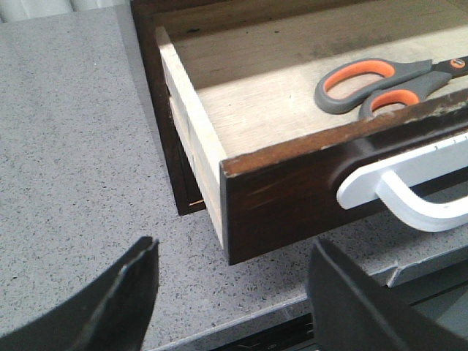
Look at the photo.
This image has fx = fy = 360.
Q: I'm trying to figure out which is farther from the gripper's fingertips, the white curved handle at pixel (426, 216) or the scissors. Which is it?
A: the scissors
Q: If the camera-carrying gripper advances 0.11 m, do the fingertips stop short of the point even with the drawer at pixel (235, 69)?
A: yes
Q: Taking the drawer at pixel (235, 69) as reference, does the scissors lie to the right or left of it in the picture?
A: right
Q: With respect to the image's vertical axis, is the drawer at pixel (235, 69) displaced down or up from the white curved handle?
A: up
